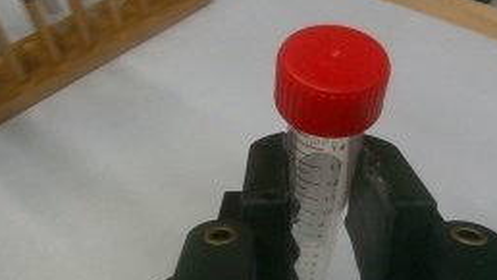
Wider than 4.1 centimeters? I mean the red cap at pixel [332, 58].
no
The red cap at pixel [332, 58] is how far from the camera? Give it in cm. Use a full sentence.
The red cap at pixel [332, 58] has a depth from the camera of 6.2 centimeters.
